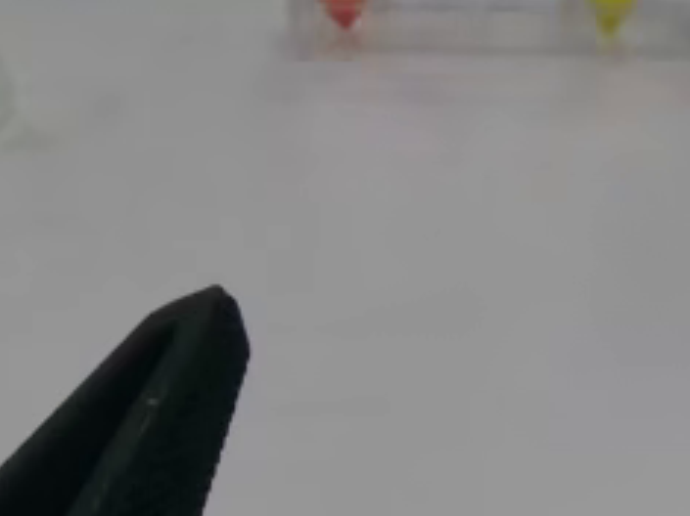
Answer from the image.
For the log: distance between pixel (415, 1) and pixel (556, 447), in centimeters? Round it. Return JSON.
Answer: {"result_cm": 32}
I need to know if pixel (415, 1) is closer than 130 centimeters to the camera. Return JSON.
Answer: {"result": true}
Estimate depth: pixel (306, 265). Use centimeters. Round it. Return JSON.
Answer: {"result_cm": 40}
Could you estimate how much farther pixel (374, 127) is from the camera than pixel (107, 274), in centimeters? Round it. Return JSON.
Answer: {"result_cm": 8}
Camera-to-pixel (556, 447) range, in centimeters? Round it. Return JSON.
Answer: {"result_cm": 30}
How far from pixel (374, 127) is pixel (356, 71), in centimeters? Round it. Return JSON.
Answer: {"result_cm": 6}
what depth is pixel (83, 39) at
Use centimeters. Round it. Return JSON.
Answer: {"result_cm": 60}
distance camera pixel (356, 71)
Use centimeters. Round it. Return JSON.
Answer: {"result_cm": 54}
